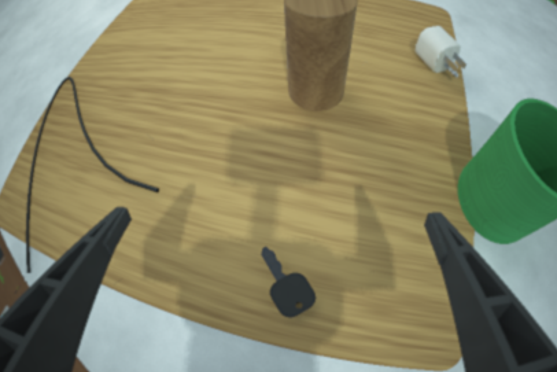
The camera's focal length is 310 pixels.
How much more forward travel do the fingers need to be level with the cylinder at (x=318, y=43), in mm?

122 millimeters along the approach axis.

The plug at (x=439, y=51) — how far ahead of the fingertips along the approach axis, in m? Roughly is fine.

Approx. 0.19 meters.

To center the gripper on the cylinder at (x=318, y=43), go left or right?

Right.

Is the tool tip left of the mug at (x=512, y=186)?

yes

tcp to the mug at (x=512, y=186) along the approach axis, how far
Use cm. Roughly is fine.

5 centimeters forward.

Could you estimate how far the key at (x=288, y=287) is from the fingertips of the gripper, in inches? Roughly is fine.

That's about 4 inches.

